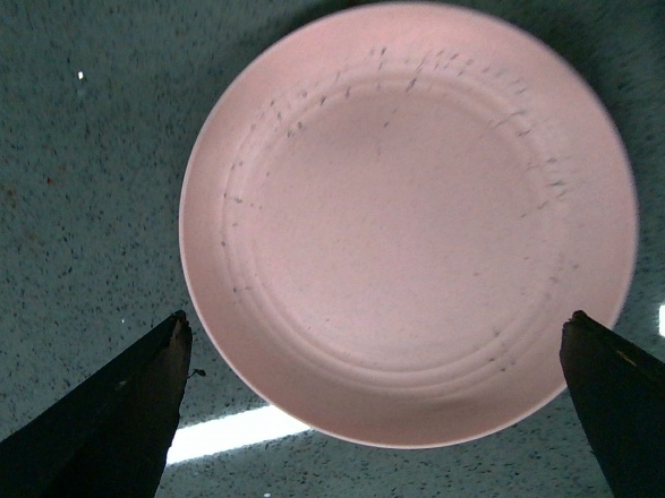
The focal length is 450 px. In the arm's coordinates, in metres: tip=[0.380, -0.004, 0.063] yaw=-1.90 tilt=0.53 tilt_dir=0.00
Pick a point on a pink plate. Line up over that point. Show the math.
Pink plate: pixel (409, 195)
Going straight down, the gripper lands at: (396, 267)
Error right in the picture ≈ 0.007 m
Error up in the picture ≈ 0.039 m
Picture right, in the arm's axes = (cos(yaw), sin(yaw)) = (cos(-1.90), sin(-1.90)) = (-0.323, -0.946)
Picture up, in the arm's axes = (-sin(yaw), cos(yaw)) = (0.946, -0.323)
Move = error right × picture right + error up × picture up = 0.007 × (-0.323, -0.946) + 0.039 × (0.946, -0.323) = (0.035, -0.019) m
Goal = tip + move = (0.380, -0.004) + (0.035, -0.019) = (0.415, -0.023) m
Distance to move = √(0.035² + (-0.019)²) = 0.040 m
Lined up before moving (within 0.02 m)? 0.040 ≥ 0.02, so no
